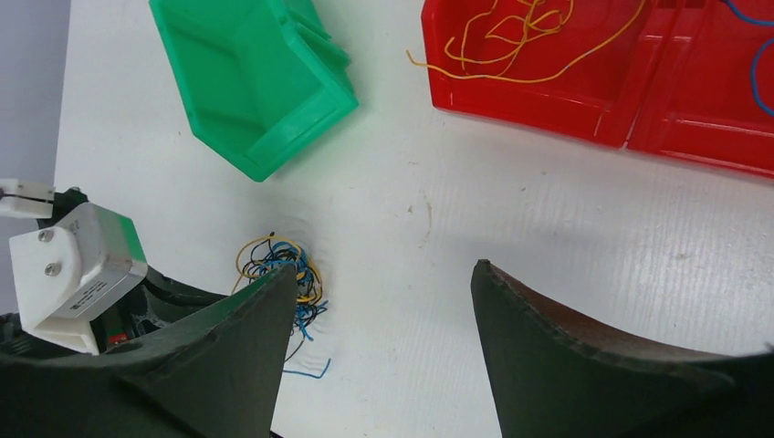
> hey, in this photo is the two-part red bin located at (653, 98) on the left or right side of the green bin located at (259, 63)?
A: right B: left
A
> Moving the two-part red bin located at (653, 98) so it sits at the green bin located at (259, 63): farther from the camera, or closer to the camera?
A: closer B: farther
B
